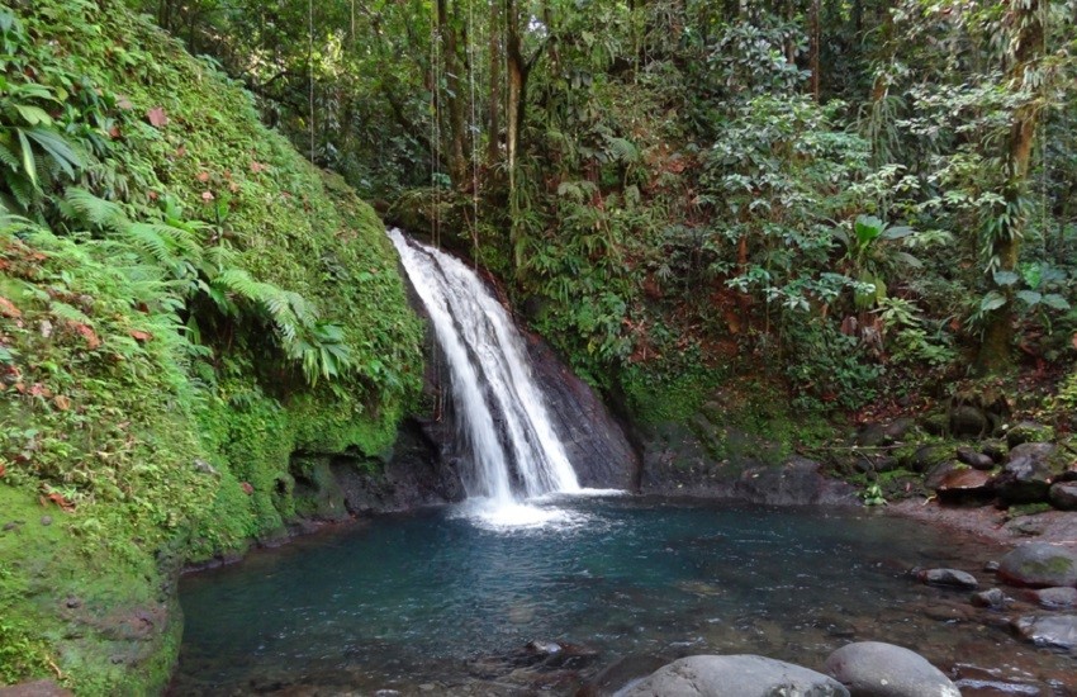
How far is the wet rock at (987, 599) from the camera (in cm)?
583.2
